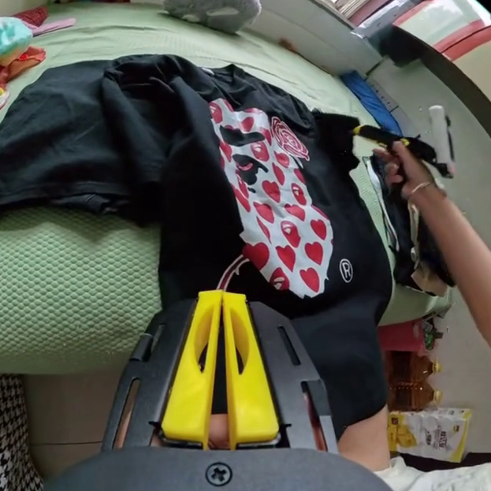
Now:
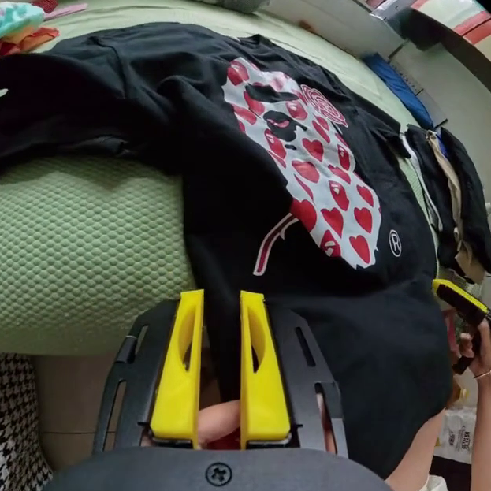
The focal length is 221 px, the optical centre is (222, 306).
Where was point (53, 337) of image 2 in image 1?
[51, 361]
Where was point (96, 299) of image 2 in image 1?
[88, 333]
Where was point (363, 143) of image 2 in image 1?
[324, 174]
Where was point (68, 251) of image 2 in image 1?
[64, 295]
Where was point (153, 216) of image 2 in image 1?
[130, 264]
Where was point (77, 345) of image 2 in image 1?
[71, 367]
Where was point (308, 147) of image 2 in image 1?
[267, 189]
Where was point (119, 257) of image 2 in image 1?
[105, 299]
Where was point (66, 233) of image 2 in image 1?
[61, 280]
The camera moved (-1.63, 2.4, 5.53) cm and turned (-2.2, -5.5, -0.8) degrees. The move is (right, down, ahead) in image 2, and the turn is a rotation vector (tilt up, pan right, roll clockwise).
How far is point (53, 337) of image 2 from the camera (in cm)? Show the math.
Same point in image 1: (51, 361)
Lens distortion: too large to triangulate
Depth ≈ 18.2 cm
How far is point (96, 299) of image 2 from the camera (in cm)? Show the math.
Same point in image 1: (88, 333)
Lens distortion: too large to triangulate
Depth ≈ 17.5 cm
